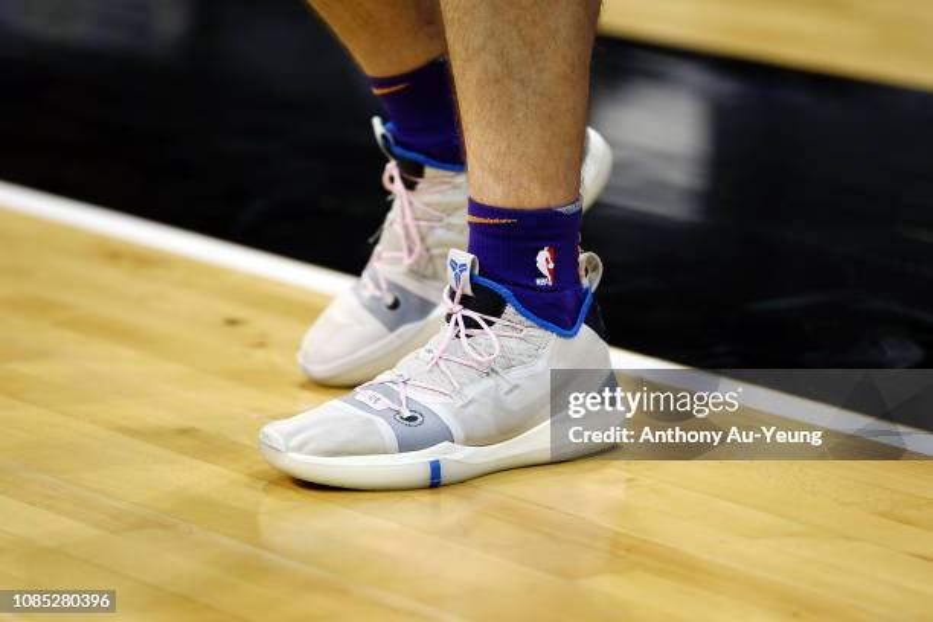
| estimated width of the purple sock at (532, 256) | 0.09 metres |
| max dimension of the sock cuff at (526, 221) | 0.09 metres |
